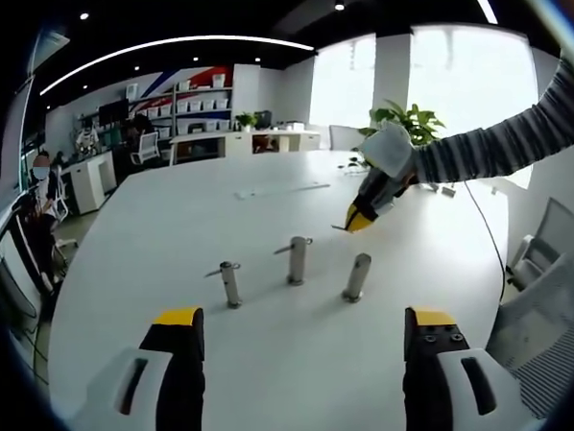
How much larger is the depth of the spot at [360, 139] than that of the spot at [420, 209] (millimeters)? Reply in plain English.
My estimate is 1255 millimetres.

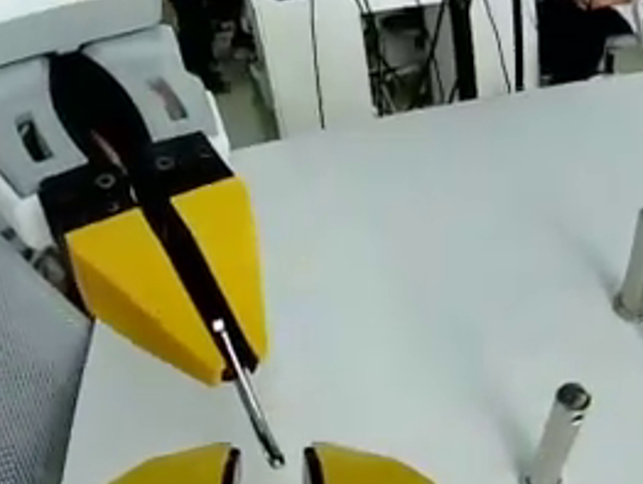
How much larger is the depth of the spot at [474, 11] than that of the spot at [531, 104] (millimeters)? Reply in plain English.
My estimate is 1335 millimetres.

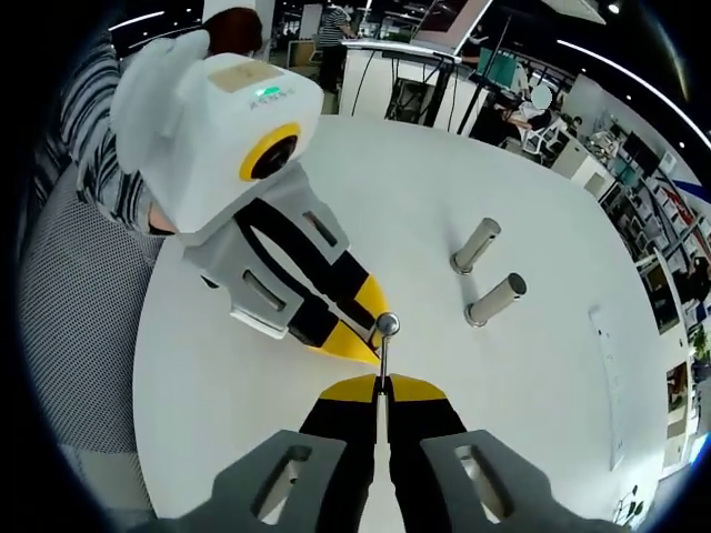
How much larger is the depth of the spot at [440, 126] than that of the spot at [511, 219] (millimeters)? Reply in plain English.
My estimate is 1339 millimetres.

